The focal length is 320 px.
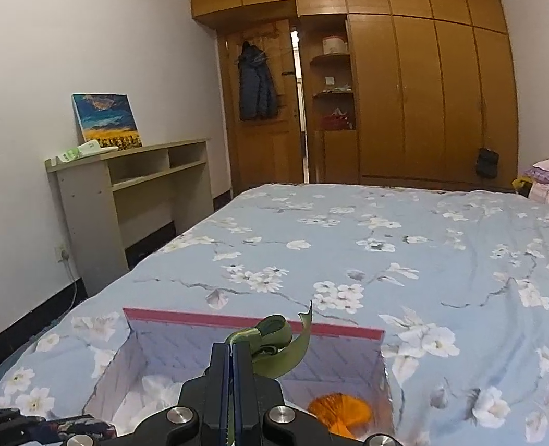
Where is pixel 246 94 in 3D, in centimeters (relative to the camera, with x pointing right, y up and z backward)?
(-26.4, 138.2, -323.7)

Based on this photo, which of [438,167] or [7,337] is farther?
[438,167]

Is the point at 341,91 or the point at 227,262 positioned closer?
the point at 227,262

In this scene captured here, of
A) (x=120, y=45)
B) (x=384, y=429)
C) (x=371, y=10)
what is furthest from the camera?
(x=371, y=10)

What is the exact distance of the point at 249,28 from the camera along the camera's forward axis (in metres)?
3.12

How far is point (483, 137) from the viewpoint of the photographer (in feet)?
8.04

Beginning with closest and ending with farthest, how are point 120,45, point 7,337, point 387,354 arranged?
point 387,354 → point 7,337 → point 120,45

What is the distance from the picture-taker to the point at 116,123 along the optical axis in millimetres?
1758

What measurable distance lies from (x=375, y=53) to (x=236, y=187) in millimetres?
2154

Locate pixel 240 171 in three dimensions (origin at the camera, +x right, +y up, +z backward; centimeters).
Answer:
(-38.0, 59.2, -366.7)

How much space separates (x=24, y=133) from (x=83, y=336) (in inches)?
52.24

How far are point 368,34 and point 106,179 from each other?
2.51 m

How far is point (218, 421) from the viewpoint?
0.228ft

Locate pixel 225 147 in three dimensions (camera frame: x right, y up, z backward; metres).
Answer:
(-0.543, 0.877, -3.604)

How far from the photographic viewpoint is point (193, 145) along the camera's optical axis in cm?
220.4

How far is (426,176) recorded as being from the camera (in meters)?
2.71

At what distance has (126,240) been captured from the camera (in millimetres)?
1936

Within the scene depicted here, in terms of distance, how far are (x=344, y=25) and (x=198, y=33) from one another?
145.7 cm

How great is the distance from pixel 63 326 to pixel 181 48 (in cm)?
283.4

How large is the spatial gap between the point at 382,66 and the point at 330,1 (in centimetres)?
77.9

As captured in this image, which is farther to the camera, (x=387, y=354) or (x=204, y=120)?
(x=204, y=120)

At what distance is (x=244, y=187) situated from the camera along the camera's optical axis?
3.70 m

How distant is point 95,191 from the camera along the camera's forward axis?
1324 millimetres
